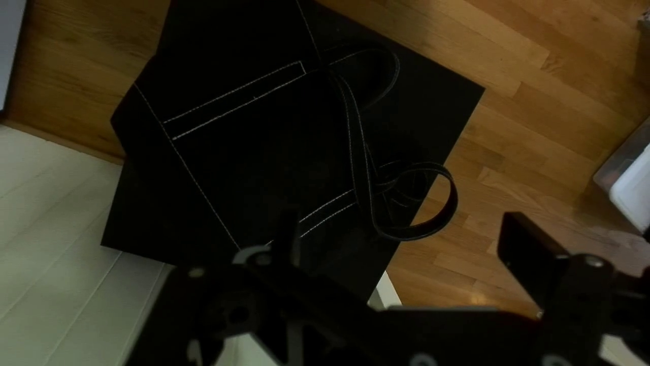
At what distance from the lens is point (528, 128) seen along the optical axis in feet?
3.977

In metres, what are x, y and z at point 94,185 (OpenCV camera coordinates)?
(-0.597, 0.004, 0.953)

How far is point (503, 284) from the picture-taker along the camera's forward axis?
138.2 cm

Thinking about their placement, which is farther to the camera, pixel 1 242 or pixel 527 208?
pixel 527 208

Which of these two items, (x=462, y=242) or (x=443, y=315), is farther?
(x=462, y=242)

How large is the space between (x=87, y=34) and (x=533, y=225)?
1162 millimetres

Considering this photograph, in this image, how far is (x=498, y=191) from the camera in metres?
1.265

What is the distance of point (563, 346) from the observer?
0.239 feet

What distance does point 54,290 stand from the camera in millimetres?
615

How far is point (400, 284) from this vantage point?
1.313 meters

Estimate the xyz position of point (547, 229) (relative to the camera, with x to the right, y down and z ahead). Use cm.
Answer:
(79.2, 16.4, 134.5)

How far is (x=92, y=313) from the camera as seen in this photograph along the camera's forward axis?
609mm

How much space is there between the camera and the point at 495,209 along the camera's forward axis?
128.2cm

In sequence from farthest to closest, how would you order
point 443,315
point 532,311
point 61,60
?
point 532,311, point 61,60, point 443,315

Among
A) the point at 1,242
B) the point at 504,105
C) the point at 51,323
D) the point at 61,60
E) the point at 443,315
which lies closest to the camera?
the point at 443,315

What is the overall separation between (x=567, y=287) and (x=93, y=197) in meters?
1.030

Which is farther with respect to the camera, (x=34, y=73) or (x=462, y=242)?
(x=462, y=242)

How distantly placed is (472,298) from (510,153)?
0.550 m

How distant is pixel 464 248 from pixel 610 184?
0.490 meters

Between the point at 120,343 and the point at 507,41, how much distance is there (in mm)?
1209

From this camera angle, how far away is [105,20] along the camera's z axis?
3.166 ft

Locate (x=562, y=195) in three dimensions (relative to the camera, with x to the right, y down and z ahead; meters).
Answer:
(0.824, 0.040, 1.312)

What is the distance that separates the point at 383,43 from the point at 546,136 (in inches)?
34.29
